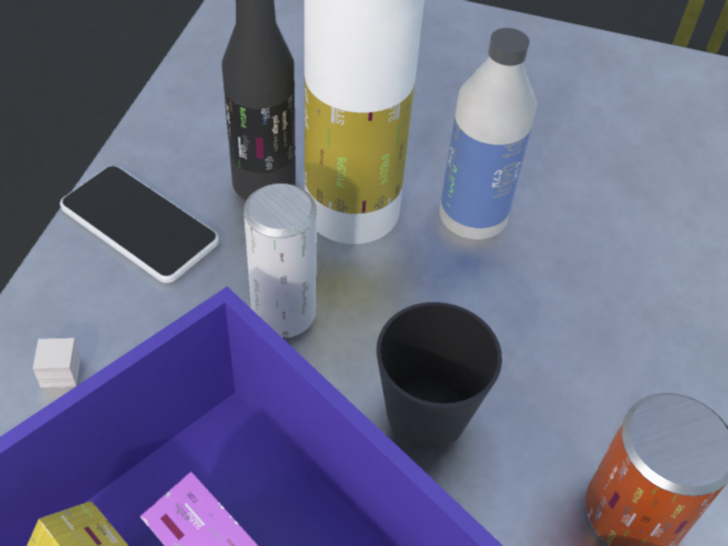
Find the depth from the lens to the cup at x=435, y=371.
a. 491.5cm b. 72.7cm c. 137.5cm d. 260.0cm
b
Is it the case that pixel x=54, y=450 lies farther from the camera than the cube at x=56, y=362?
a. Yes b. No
b
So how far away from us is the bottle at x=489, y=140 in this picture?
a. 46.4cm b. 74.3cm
b
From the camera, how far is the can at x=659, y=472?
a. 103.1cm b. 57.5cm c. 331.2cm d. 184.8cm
b
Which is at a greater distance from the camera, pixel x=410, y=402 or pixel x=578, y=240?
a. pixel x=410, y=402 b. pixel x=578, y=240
b
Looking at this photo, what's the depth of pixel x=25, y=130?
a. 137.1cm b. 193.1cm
b
